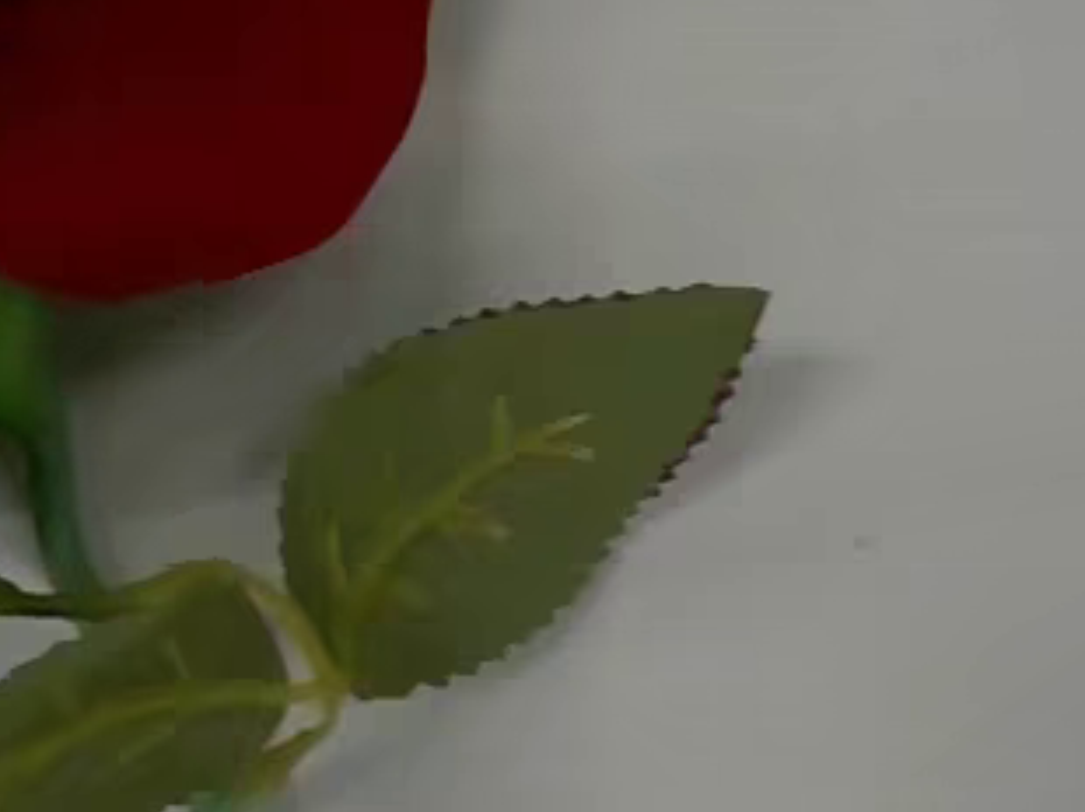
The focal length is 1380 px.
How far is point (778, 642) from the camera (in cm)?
14.8
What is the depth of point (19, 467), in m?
0.147
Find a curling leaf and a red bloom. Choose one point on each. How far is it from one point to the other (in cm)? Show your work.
Curling leaf: at (435, 509), depth ≈ 13.3 cm
Red bloom: at (218, 50), depth ≈ 10.8 cm
Offset across the image ≈ 3.8 cm
Depth offset = 13.3 − 10.8 = 2.5 cm
Total distance = √(offset across the image² + depth offset²) = √(3.8² + 2.5²) = 4.5 cm
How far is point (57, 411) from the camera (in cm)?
14.4
